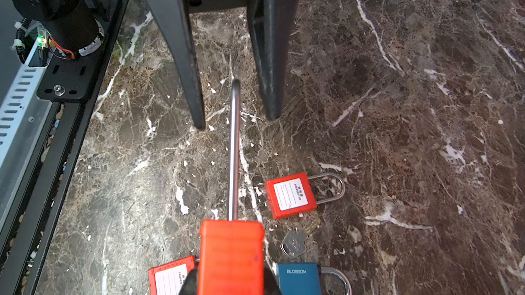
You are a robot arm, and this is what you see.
Gripper yanks the padlock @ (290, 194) sideways, camera view: which way does it go, left or right? Left.
Seen from the camera, would moving rightward make the gripper's sideways miss of the padlock worse? No.
